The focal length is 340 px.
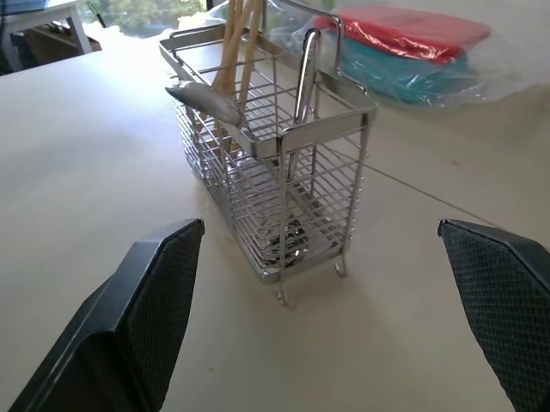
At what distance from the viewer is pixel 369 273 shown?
27.6 cm

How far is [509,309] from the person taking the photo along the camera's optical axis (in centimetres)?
7.0

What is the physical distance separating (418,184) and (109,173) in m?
0.35

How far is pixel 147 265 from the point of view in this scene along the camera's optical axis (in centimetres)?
6.8

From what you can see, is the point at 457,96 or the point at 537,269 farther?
the point at 457,96

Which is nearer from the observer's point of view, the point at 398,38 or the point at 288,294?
the point at 288,294

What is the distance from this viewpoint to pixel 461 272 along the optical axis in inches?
3.52

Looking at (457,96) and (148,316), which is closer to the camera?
(148,316)

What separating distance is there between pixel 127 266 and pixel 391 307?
223 millimetres

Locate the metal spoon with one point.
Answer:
(302,77)

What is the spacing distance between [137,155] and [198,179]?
10.3cm

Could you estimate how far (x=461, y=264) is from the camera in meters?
0.09

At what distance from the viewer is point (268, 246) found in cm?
26.7

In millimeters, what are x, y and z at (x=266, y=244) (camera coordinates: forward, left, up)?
(270, 3, -30)

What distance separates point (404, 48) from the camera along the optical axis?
18.16 inches

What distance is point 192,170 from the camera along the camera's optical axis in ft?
1.31

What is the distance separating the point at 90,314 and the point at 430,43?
0.53 meters

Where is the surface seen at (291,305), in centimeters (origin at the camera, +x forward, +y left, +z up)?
(25.9, -1.6, -7.6)
